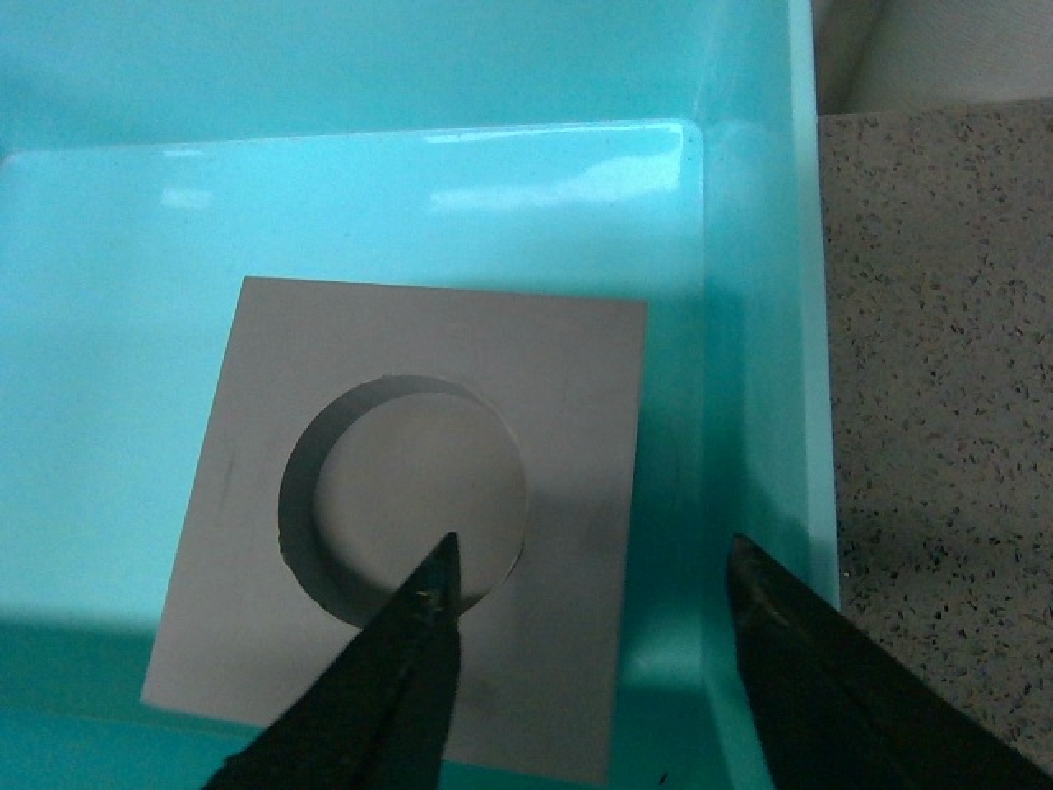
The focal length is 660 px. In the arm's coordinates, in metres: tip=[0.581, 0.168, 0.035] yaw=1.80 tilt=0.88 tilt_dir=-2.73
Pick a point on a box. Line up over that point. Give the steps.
Box: at (576, 148)
Where the gripper would land: (594, 564)
Error right in the image: about -0.010 m
Error up in the image: about 0.152 m
Image right, in the arm's axes = (cos(yaw), sin(yaw)) = (cos(1.80), sin(1.80)) = (-0.227, 0.974)
Image up, in the arm's axes = (-sin(yaw), cos(yaw)) = (-0.974, -0.227)
Move = error right * image right + error up * image up = -0.010 * (-0.227, 0.974) + 0.152 * (-0.974, -0.227) = (-0.146, -0.044) m
Goal = tip + move = (0.581, 0.168) + (-0.146, -0.044) = (0.435, 0.124) m
Distance to move = sqrt((-0.146)^2 + (-0.044)^2) = 0.152 m
Lined up to begin with (within 0.02 m)? 0.152 >= 0.02, so no
